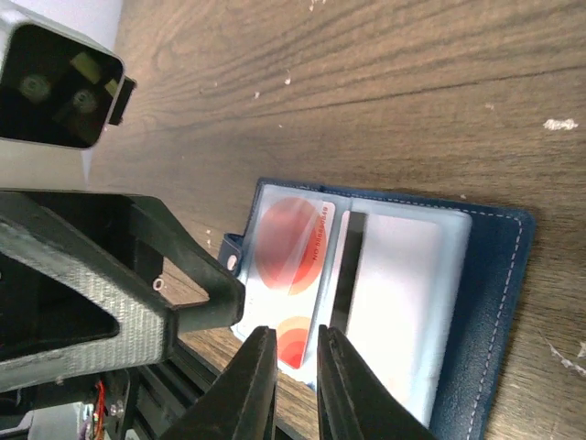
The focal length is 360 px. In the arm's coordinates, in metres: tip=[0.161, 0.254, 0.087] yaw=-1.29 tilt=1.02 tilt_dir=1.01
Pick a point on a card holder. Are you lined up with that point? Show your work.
Card holder: at (494, 302)
Where the gripper would land, going straight down: (413, 338)
Gap right in the picture ~ 0.027 m
Gap up in the picture ~ 0.013 m
Picture right, in the arm's axes = (cos(yaw), sin(yaw)) = (cos(-1.29), sin(-1.29)) = (0.277, -0.961)
Picture up, in the arm's axes = (-sin(yaw), cos(yaw)) = (0.961, 0.277)
Move = gap right * picture right + gap up * picture up = 0.027 * (0.277, -0.961) + 0.013 * (0.961, 0.277) = (0.020, -0.022) m
New position = tip + move = (0.161, 0.254) + (0.020, -0.022) = (0.181, 0.232) m
Length of the move = sqrt(0.020**2 + (-0.022)**2) = 0.030 m
Lined up (within 0.02 m)? 0.030 >= 0.02, so no
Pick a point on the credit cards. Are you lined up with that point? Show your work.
Credit cards: at (288, 243)
Where the gripper would land, going straight down: (413, 338)
Gap right in the picture ~ -0.069 m
Gap up in the picture ~ 0.045 m
Picture right, in the arm's axes = (cos(yaw), sin(yaw)) = (cos(-1.29), sin(-1.29)) = (0.277, -0.961)
Picture up, in the arm's axes = (-sin(yaw), cos(yaw)) = (0.961, 0.277)
Move = gap right * picture right + gap up * picture up = -0.069 * (0.277, -0.961) + 0.045 * (0.961, 0.277) = (0.024, 0.079) m
New position = tip + move = (0.161, 0.254) + (0.024, 0.079) = (0.185, 0.333) m
Length of the move = sqrt(0.024**2 + 0.079**2) = 0.083 m
Lined up (within 0.02 m)? 0.083 >= 0.02, so no
